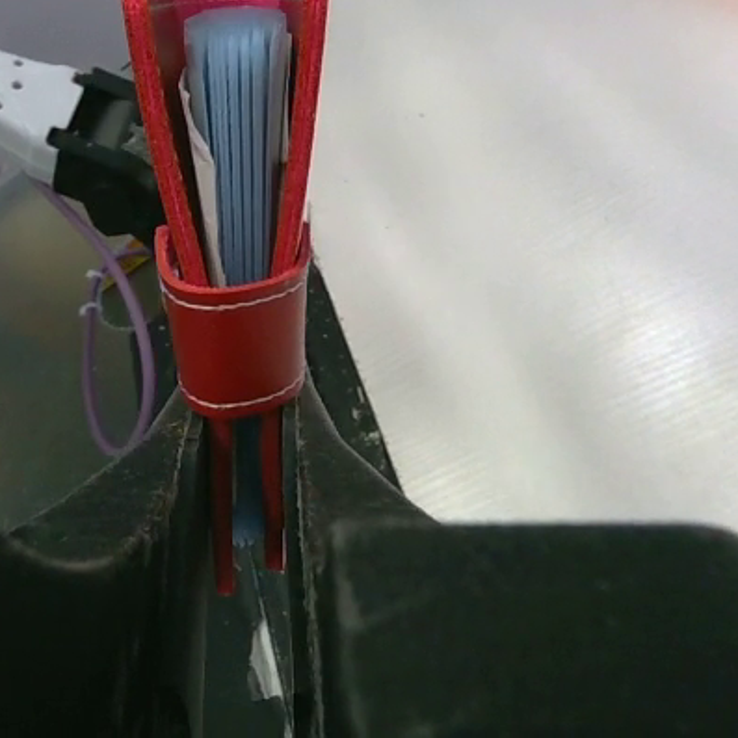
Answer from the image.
**Question:** From the tips of the fingers, how far is it to the wallet at pixel <237, 333>?
Options: 79 mm | 263 mm | 144 mm | 43 mm
**Answer:** 43 mm

